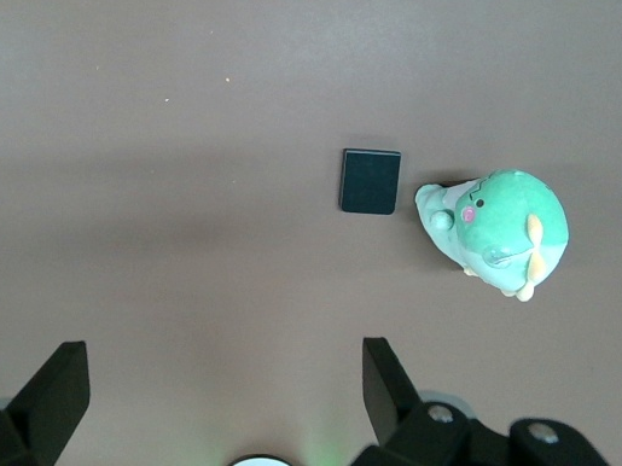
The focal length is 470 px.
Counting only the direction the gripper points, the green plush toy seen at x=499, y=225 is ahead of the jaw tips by 285 mm.
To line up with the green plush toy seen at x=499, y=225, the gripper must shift right.
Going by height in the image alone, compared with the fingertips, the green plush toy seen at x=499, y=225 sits higher.
